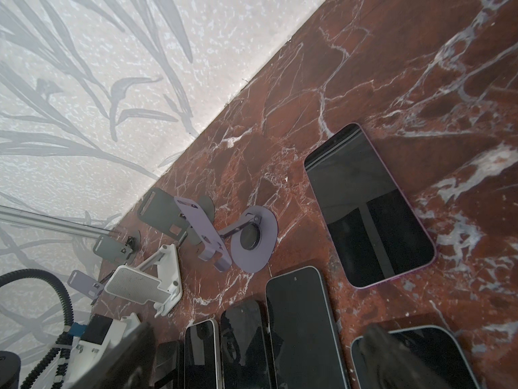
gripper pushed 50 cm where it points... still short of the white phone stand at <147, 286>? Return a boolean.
false

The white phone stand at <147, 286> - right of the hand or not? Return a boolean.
false

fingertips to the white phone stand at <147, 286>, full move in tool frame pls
17.9 cm to the left / 18.7 cm down / 20.8 cm forward

